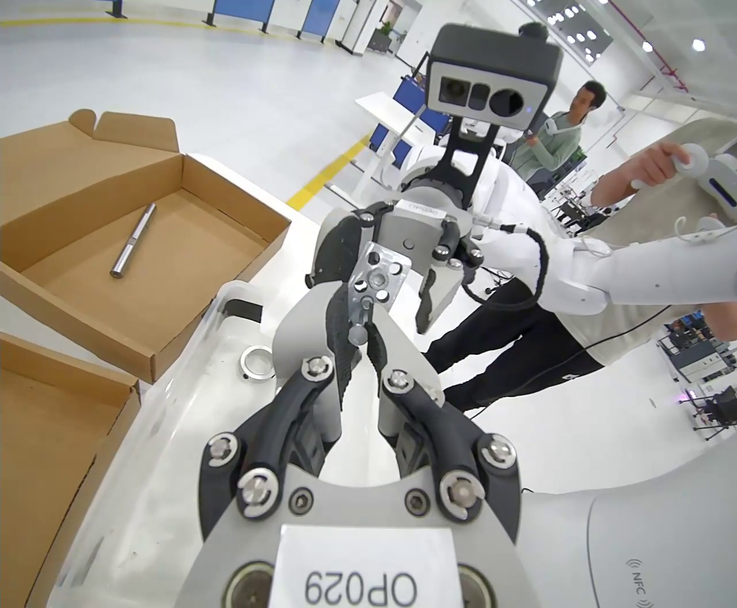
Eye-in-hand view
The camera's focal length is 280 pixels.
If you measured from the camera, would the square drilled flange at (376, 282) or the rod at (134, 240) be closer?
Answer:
the square drilled flange
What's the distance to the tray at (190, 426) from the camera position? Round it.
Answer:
~0.29 metres
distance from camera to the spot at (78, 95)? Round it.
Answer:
~1.41 metres
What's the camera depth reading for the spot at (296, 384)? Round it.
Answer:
~0.08 metres
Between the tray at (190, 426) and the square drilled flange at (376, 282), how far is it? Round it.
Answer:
~0.28 metres
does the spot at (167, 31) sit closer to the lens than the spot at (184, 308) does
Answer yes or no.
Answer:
no
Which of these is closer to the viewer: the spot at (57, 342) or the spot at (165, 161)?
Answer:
the spot at (57, 342)
